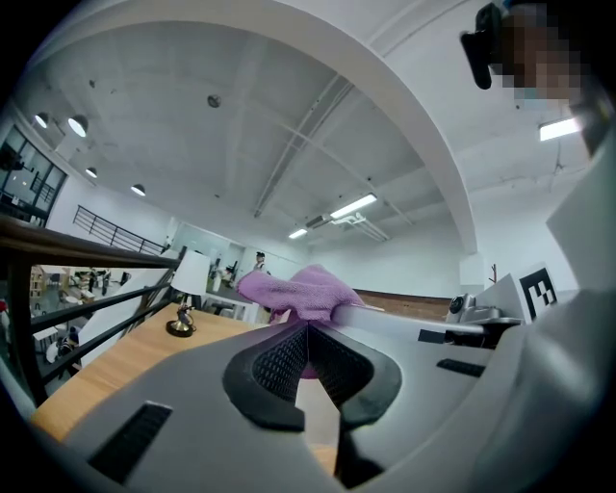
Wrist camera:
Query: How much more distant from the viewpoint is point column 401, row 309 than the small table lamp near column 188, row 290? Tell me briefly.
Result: By about 2.26 metres.
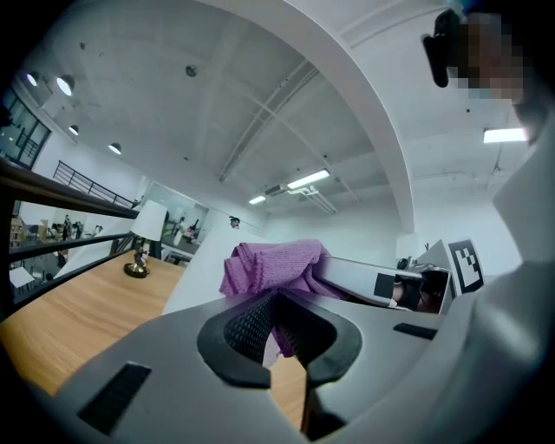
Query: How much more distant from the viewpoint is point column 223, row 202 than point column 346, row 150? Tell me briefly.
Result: By about 3.52 metres.
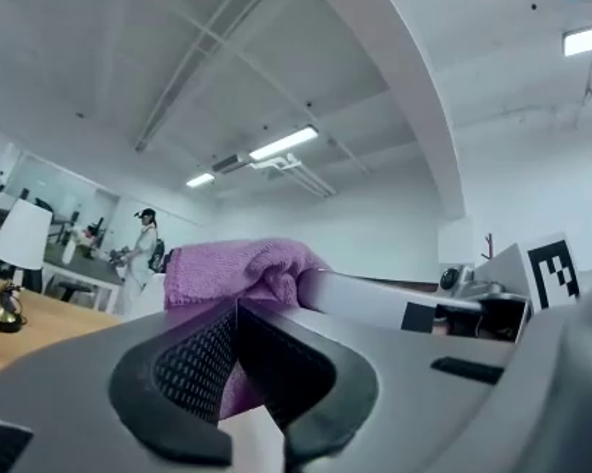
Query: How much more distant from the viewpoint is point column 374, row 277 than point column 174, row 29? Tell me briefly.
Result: By about 1.68 metres.
